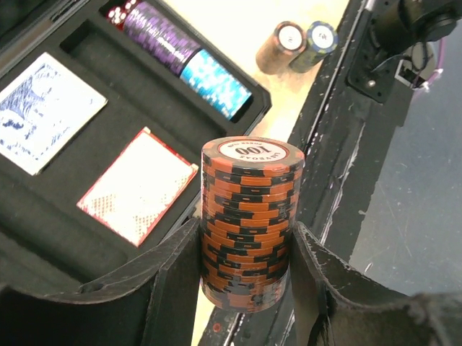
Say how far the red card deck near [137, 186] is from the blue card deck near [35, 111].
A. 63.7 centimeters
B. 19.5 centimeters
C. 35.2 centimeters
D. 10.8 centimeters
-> D.
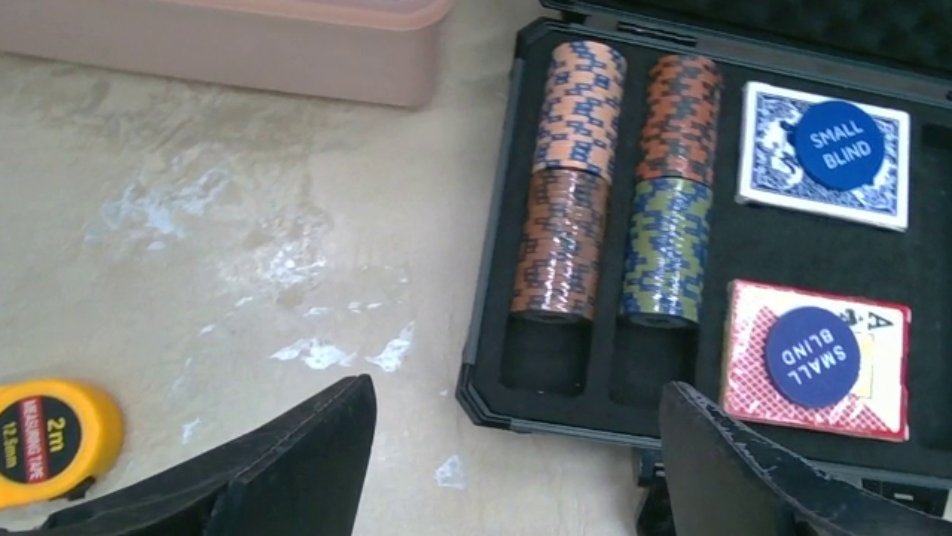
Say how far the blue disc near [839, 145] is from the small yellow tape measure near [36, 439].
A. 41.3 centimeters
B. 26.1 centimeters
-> A.
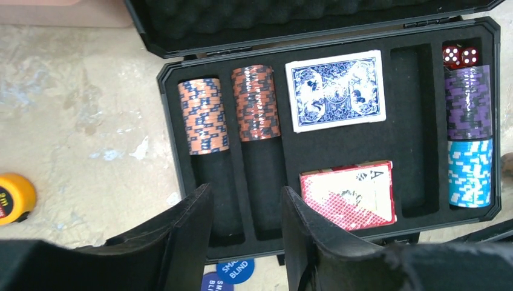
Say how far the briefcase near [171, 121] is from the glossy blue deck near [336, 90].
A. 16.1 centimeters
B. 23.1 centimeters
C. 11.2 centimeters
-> A.
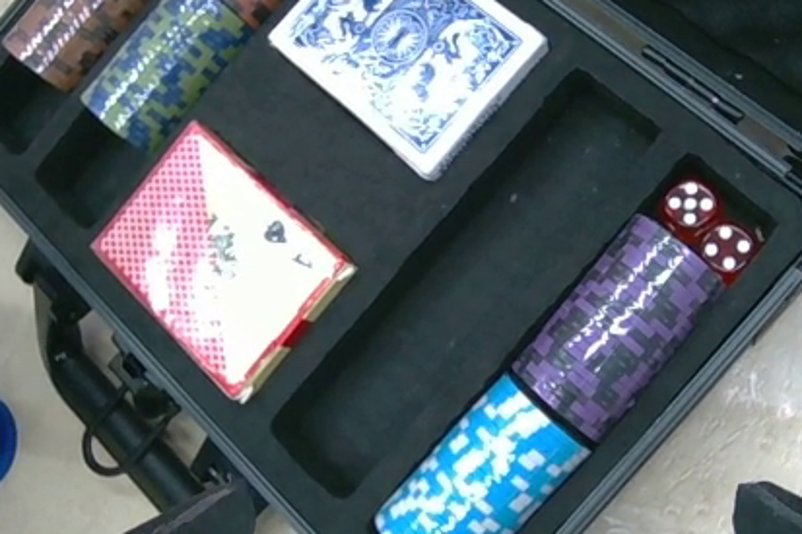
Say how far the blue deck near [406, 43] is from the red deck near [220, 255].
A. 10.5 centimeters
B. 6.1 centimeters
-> A.
